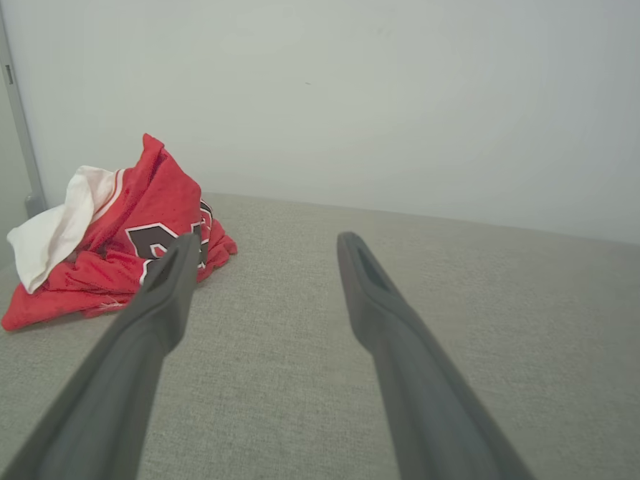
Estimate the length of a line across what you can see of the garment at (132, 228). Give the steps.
Actual span ≈ 18.0 cm
Edges: (15, 289), (200, 193)
Span in pixels = √((200 - 15)² + (289 - 193)²) = 208 px
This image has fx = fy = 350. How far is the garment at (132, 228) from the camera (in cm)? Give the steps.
Depth = focal length × actual span / span in pixels = 350 × 18.0 / 208 = 30.3 cm
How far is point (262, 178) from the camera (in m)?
0.706
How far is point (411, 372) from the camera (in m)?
0.063
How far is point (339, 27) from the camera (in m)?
0.572
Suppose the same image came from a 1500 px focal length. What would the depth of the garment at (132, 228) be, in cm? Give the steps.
Depth = focal length × actual span / span in pixels = 1500 × 18.0 / 208 = 129.8 cm
